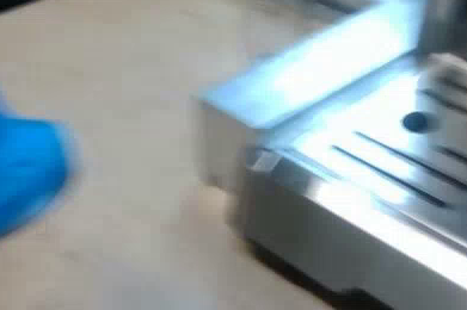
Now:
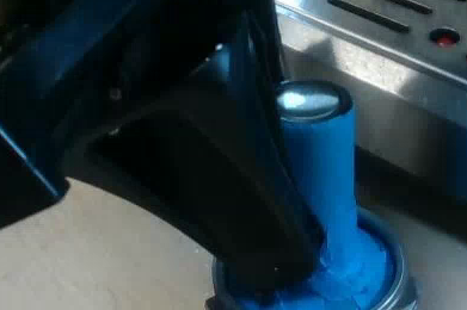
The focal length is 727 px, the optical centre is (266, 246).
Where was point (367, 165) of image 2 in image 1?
out of view
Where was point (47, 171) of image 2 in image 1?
moved
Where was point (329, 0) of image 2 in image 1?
out of view
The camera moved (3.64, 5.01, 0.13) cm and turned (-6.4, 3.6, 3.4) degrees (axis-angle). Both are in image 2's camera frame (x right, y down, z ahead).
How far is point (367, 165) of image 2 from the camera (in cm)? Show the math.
Same point in image 1: out of view, so can't triangulate
Depth ≈ 30.5 cm
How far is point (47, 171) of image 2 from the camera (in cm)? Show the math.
Same point in image 1: it moved, so can't triangulate
Depth ≈ 13.0 cm
